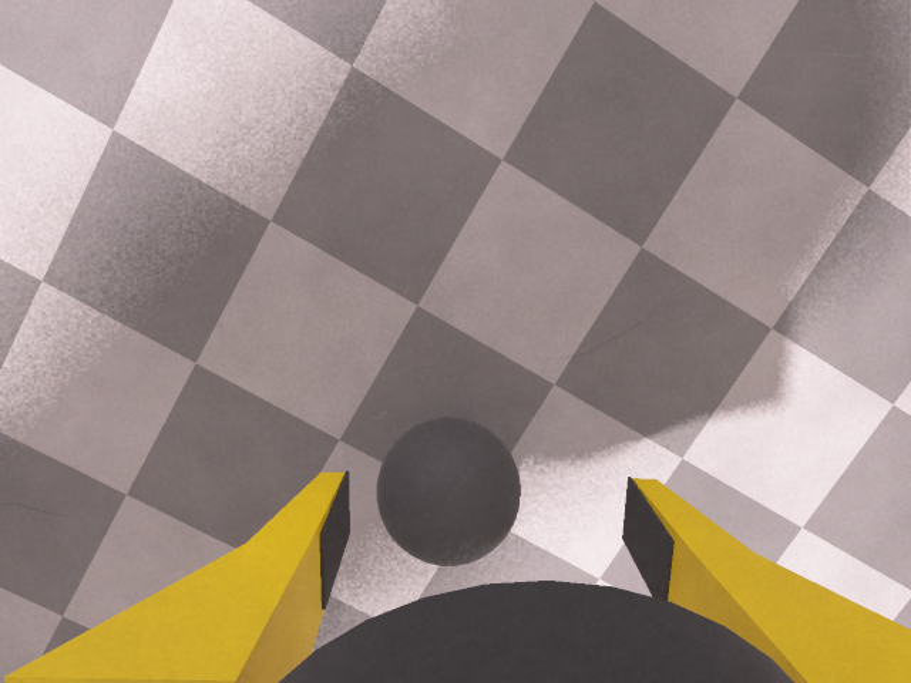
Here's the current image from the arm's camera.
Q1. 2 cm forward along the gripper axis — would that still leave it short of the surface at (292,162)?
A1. Yes.

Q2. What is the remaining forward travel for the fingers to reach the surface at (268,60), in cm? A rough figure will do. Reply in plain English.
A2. About 4 cm along the axis.

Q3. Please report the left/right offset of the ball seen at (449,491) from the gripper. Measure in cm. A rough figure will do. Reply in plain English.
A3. Something like 1 cm left.

